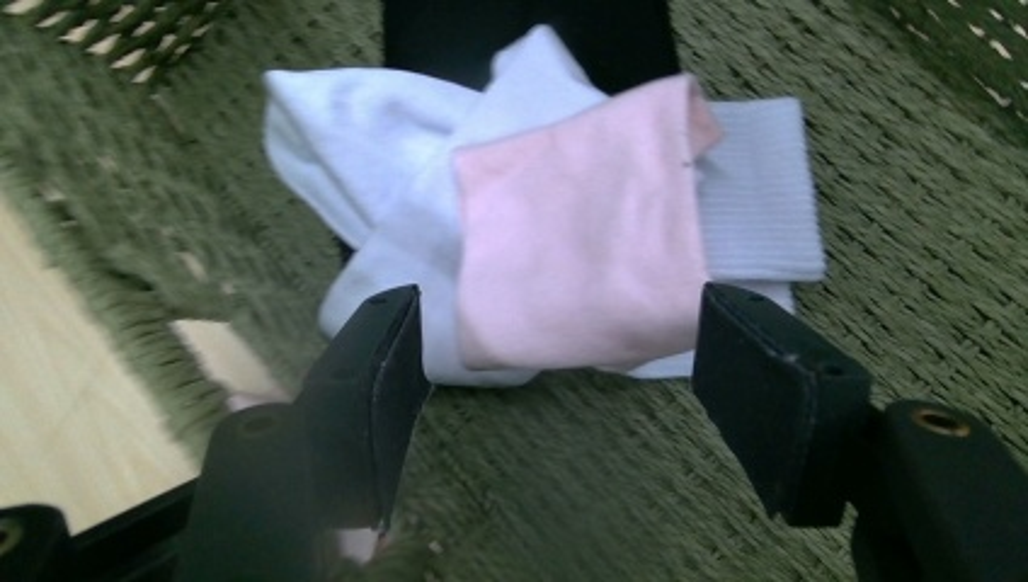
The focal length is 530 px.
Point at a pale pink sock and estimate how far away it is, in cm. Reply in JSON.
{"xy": [583, 267], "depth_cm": 15.5}
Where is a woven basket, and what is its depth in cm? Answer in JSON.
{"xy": [575, 481], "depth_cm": 20.6}
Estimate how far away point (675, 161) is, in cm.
15.5
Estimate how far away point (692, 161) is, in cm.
15.5
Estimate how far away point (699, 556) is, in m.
0.197
